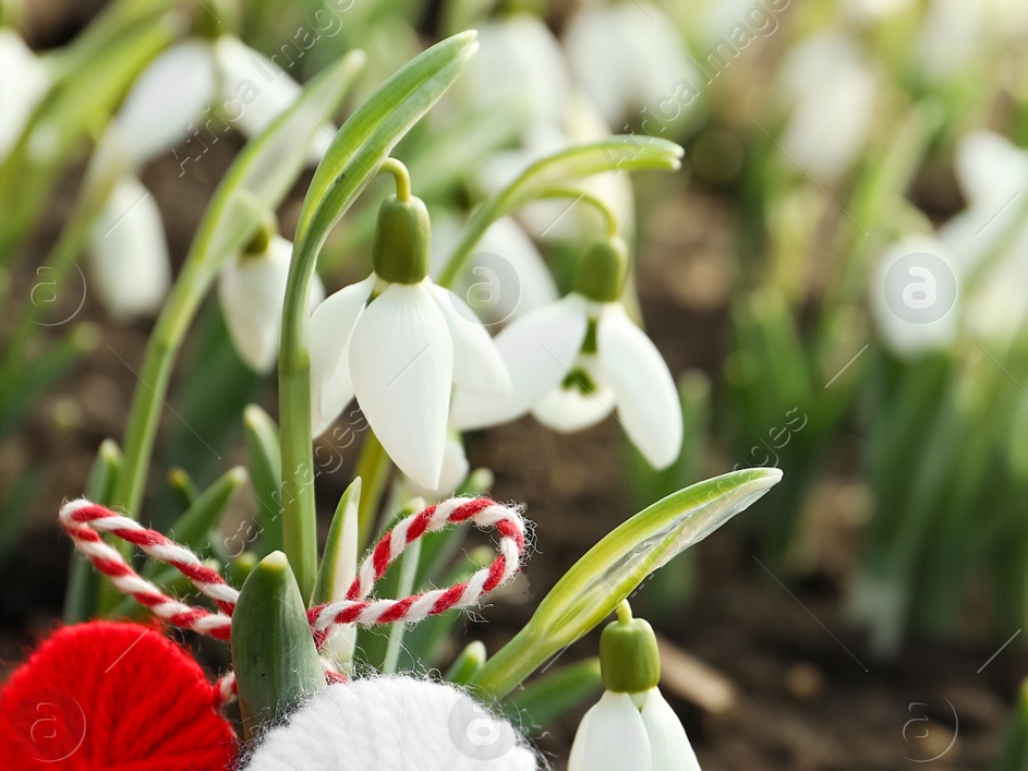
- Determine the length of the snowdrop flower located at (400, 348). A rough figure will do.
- Maybe 3 cm.
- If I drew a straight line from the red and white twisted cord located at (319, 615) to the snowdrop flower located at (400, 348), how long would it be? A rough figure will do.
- I get 3 cm.
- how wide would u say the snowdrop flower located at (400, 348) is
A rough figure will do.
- Close to 2 cm.
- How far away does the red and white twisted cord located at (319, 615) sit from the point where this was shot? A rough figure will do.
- I'd estimate 24 cm.
